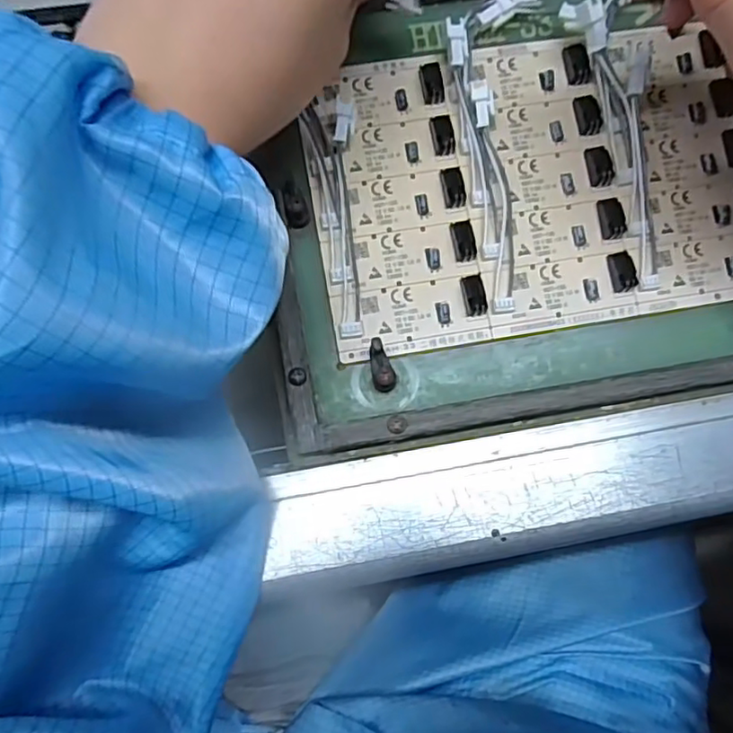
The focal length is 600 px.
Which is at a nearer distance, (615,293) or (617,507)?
(617,507)

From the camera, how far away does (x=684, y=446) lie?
0.237m

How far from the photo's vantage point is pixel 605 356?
255mm

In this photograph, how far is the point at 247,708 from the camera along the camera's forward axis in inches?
15.11

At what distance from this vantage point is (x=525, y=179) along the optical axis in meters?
0.270

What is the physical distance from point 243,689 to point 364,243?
0.311 m

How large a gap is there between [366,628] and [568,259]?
1.043 ft

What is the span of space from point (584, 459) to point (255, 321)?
0.472ft

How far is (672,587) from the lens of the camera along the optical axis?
1.406 ft

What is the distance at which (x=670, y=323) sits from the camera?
260mm

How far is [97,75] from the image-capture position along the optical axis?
147 mm

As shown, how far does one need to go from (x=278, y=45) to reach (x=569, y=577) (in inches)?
15.63

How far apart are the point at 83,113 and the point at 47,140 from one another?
0.065ft

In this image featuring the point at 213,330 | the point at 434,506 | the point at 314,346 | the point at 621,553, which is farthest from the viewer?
the point at 621,553

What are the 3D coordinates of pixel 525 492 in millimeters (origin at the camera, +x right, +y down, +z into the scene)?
(64, 51, 232)

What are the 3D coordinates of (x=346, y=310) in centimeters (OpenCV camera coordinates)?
(-0.8, -2.3, 25.7)

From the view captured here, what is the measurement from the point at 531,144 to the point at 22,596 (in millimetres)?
257

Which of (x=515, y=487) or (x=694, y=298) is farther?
(x=694, y=298)

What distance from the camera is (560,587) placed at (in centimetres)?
42.8

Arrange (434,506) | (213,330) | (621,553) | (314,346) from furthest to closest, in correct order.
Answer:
1. (621,553)
2. (314,346)
3. (434,506)
4. (213,330)

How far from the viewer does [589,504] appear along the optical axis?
0.231 metres

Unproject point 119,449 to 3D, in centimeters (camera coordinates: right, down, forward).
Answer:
(-7.5, 2.6, 18.4)

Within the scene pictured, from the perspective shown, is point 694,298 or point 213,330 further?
point 694,298
